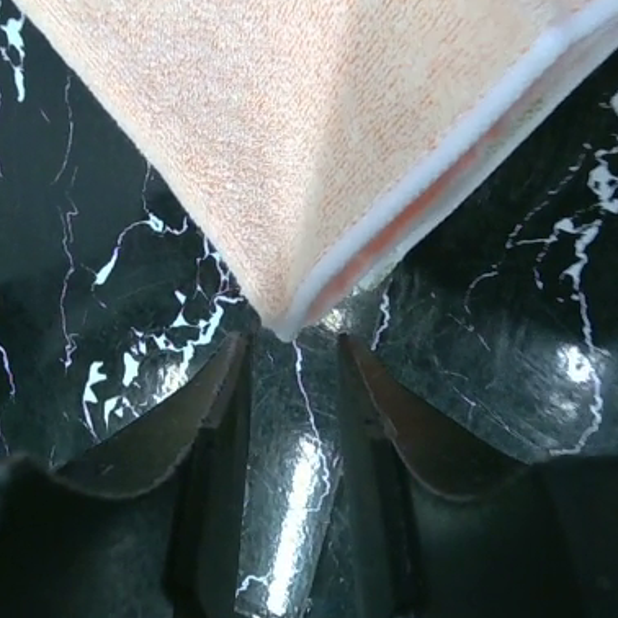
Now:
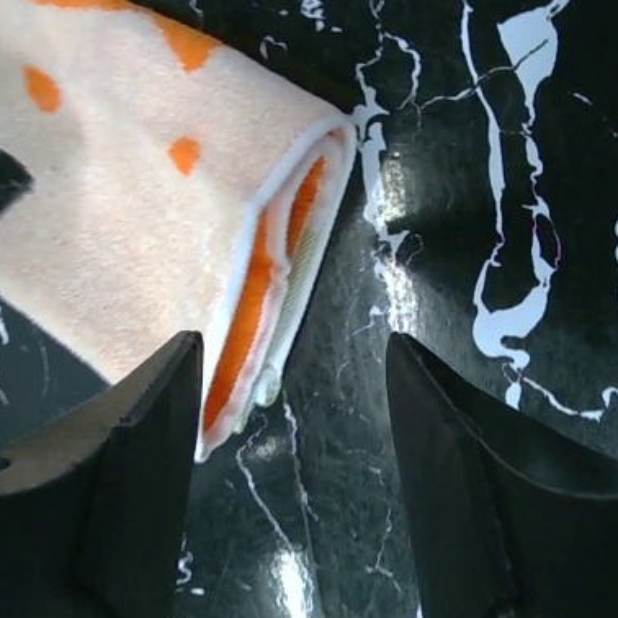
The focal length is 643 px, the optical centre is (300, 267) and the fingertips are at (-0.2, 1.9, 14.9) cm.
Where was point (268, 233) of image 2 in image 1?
[543, 81]
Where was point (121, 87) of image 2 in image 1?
out of view
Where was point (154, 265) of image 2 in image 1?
[302, 70]
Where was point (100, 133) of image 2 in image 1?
out of view
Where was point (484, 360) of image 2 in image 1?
out of view
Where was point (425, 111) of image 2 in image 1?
out of view
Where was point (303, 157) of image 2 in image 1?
out of view
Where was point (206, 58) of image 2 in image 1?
out of view
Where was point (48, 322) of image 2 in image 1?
[113, 97]
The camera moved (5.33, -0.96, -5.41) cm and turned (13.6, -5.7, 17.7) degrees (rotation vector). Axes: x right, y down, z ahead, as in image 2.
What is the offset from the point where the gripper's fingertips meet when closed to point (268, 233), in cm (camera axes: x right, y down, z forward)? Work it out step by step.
Same point in image 1: (543, 81)
Lens distortion: small
Corrected for the turn = (543, 81) rotated by (-13.6, 5.7, -17.7) degrees = (558, 160)
Parallax in x = 558 − 268 = 290 px
Pixels from centre = 558 − 300 = 258 px
Depth = (focal length × move right − pixels from centre × move ahead) / parallax = (643 × 5.33 − 258 × (-5.41)) / 290 = (3427.19 − (-1395.78)) / 290 = 4822.97 / 290 = 16.6 cm
Right of the camera = (x − centre x) × depth / focal length = (268 − 300) × 16.6 / 643 = -0.8 cm
Down from the camera = (y − centre y) × depth / focal length = (233 − 267) × 16.6 / 643 = -0.9 cm
From the fingertips = (right, down, depth) − fingertips = (-0.8, -0.9, 16.6) − (-0.2, 1.9, 14.9) = (-0.6, -2.8, 1.7) cm
Between the fingers? no
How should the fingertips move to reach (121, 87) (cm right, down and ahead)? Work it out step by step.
Same point in image 1: out of view, so can't triangulate
Estimated depth ≈ 18.9 cm
Right of the camera = (x − centre x) × depth / focal length = (121 − 300) × 18.9 / 643 = -5.3 cm
Down from the camera = (y − centre y) × depth / focal length = (87 − 267) × 18.9 / 643 = -5.3 cm
From the fingertips = (right, down, depth) − fingertips = (-5.3, -5.3, 18.9) − (-0.2, 1.9, 14.9) = (-5.1, -7.2, 4.0) cm
Between the fingers? no
